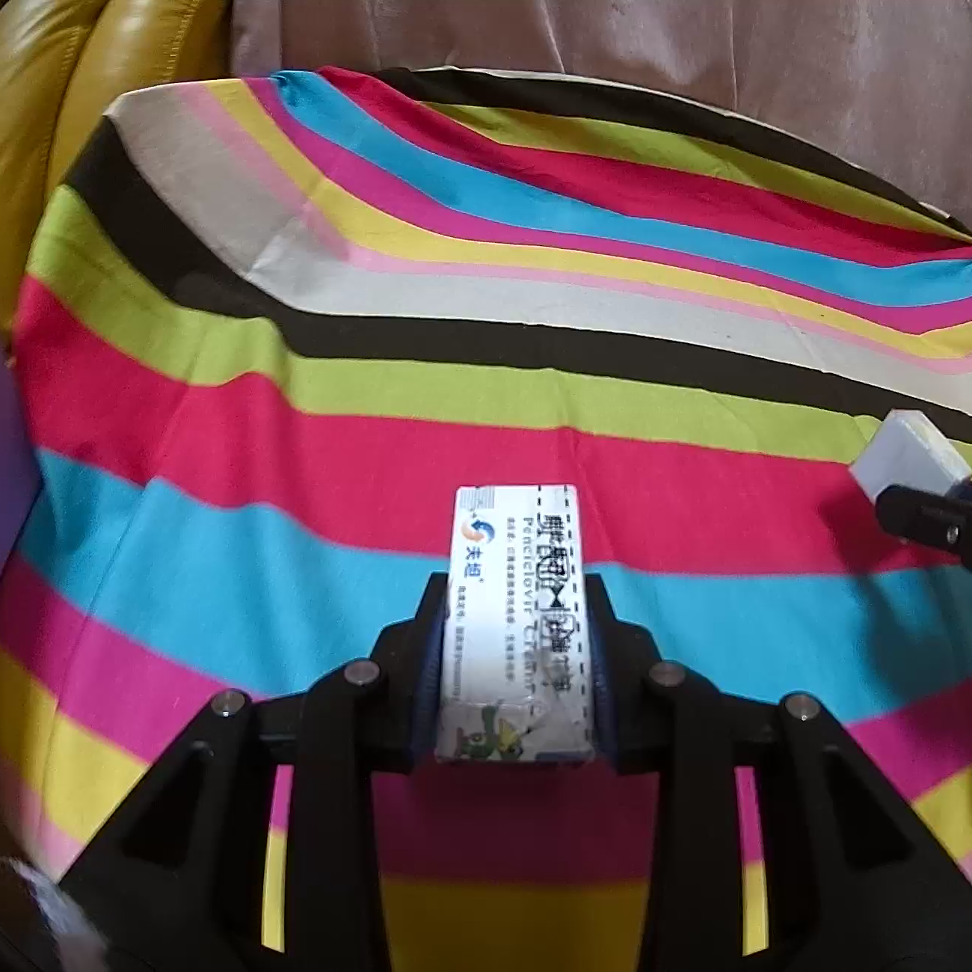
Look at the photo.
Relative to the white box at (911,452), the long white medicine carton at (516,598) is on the left in the image.
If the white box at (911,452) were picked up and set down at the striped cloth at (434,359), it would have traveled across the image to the left.
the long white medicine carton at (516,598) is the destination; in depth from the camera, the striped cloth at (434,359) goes closer
